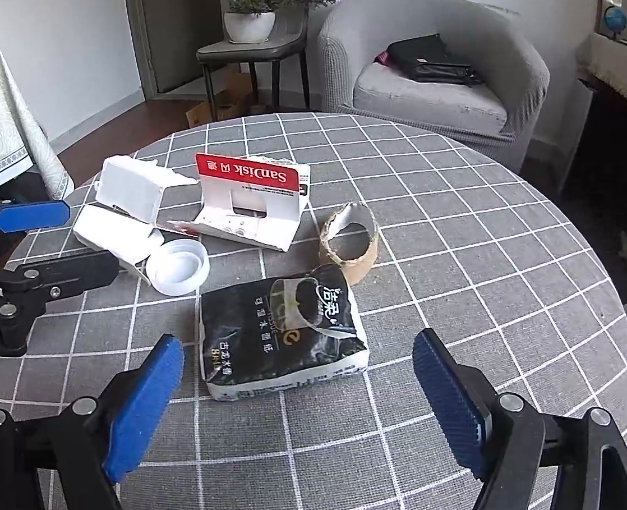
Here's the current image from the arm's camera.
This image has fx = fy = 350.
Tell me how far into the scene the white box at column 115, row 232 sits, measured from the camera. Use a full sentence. The white box at column 115, row 232 appears at a camera distance of 181 millimeters.
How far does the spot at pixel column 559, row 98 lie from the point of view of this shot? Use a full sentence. In this image, the depth of the spot at pixel column 559, row 98 is roughly 1148 millimeters.
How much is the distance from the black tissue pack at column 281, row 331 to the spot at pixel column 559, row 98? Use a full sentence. The distance of the black tissue pack at column 281, row 331 from the spot at pixel column 559, row 98 is about 1680 millimeters.
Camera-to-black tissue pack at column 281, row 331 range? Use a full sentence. The black tissue pack at column 281, row 331 is at a depth of 150 millimeters.
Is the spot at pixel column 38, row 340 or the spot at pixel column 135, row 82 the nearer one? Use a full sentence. Looking at the spot at pixel column 38, row 340 and the spot at pixel column 135, row 82, what sits nearer the lens is the spot at pixel column 38, row 340.
